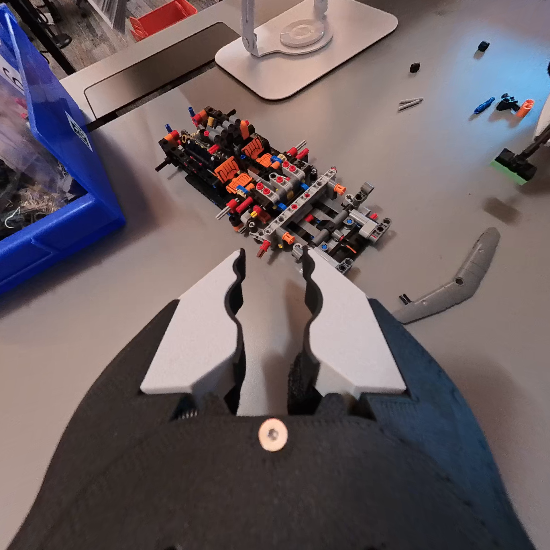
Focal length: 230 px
The distance from the camera to the spot at (x=175, y=191) comes out to 25.8 cm.
Looking at the spot at (x=83, y=434) and the lego chassis at (x=267, y=184), what sits nearer the lens is the spot at (x=83, y=434).
The grey worktop at (x=149, y=297) has a depth from the camera of 21.3 cm.
Judging by eye, the spot at (x=307, y=16) is 34.8 cm from the camera.
